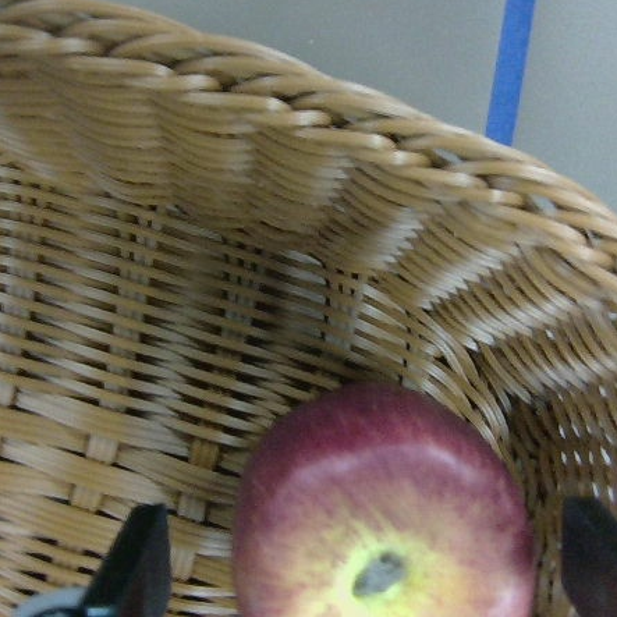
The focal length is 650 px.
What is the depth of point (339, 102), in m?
0.14
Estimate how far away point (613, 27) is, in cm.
22.2
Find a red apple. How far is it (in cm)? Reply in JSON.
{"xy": [380, 509], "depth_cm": 16.0}
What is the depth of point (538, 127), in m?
0.22
